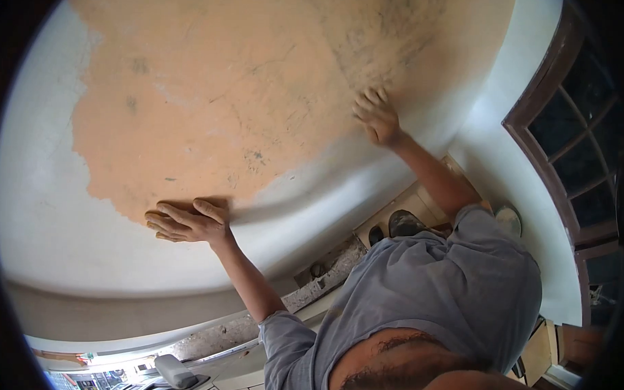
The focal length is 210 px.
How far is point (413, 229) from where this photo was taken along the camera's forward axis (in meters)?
0.664

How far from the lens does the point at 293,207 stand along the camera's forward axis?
22.11 inches

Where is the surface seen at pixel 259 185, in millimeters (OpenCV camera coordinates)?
(-97, -17, 379)

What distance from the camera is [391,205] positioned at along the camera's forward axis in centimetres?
150.7

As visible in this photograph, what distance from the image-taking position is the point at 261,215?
47.9cm

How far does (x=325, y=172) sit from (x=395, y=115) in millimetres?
206

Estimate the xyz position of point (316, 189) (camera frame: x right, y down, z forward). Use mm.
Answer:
(11, -13, 543)

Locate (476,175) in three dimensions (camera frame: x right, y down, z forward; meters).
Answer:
(1.328, -0.160, 1.295)

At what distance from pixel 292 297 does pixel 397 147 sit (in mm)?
1768

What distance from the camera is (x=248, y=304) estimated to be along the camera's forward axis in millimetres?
393

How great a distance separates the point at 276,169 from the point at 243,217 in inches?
5.43

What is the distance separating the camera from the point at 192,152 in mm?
227

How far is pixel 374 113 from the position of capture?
352 millimetres

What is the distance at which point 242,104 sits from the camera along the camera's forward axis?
0.729 ft

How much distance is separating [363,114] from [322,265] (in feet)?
5.231

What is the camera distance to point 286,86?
234 millimetres

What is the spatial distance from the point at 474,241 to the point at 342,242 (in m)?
1.497
